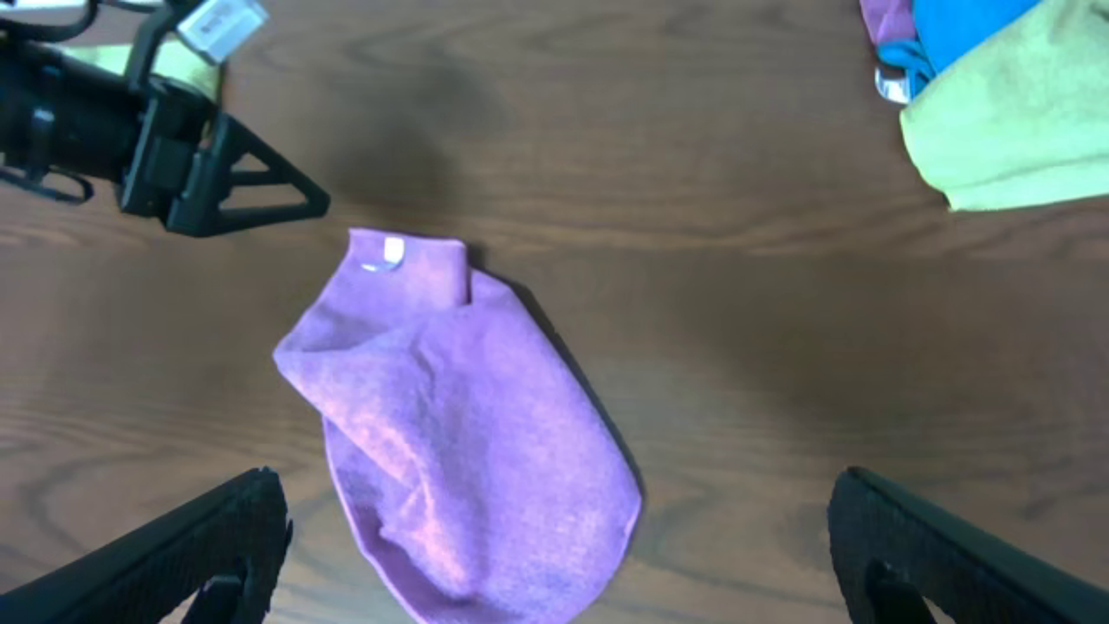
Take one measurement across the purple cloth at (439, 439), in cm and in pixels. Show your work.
Actual span ≈ 16.8 cm
Edge pixels: (343, 506), (558, 357)
Apparent span = √((558 − 343)² + (506 − 357)²) = 262 px
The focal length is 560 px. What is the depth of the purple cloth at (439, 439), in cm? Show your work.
Distance = focal length × actual span ÷ apparent span = 560 × 16.8 ÷ 262 = 35.9 cm
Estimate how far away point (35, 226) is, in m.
0.526
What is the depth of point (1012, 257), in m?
0.399
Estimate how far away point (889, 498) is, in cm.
8.1
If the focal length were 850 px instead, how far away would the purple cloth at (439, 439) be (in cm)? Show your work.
Distance = focal length × actual span ÷ apparent span = 850 × 16.8 ÷ 262 = 54.5 cm
